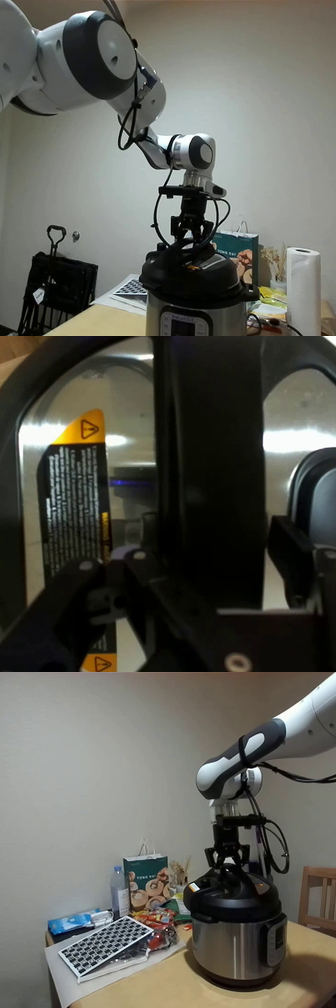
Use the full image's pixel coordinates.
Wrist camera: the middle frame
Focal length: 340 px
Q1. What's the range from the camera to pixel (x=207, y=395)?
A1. Roughly 130mm

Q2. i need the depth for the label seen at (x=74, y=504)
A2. Roughly 165mm

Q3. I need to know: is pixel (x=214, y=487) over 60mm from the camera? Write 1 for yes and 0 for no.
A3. 1

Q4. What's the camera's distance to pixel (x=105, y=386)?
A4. Roughly 163mm

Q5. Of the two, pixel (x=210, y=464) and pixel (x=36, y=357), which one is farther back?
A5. Pixel (x=36, y=357)

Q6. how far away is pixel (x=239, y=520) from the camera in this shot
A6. Roughly 134mm

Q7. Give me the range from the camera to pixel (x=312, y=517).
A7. Roughly 167mm

